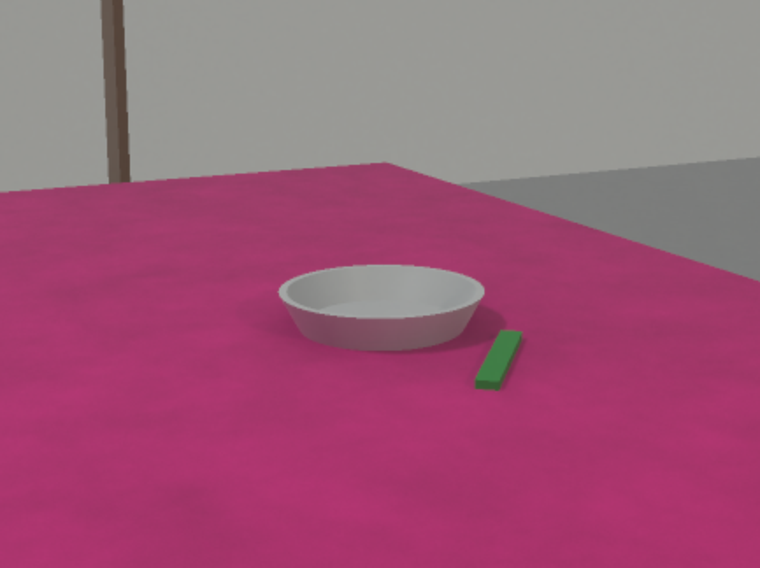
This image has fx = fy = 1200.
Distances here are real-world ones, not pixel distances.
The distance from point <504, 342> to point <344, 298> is 112 millimetres.
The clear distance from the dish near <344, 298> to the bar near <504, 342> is 17 millimetres.
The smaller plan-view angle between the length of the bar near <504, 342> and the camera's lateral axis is 76°.
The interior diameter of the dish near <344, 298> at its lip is 98 millimetres.
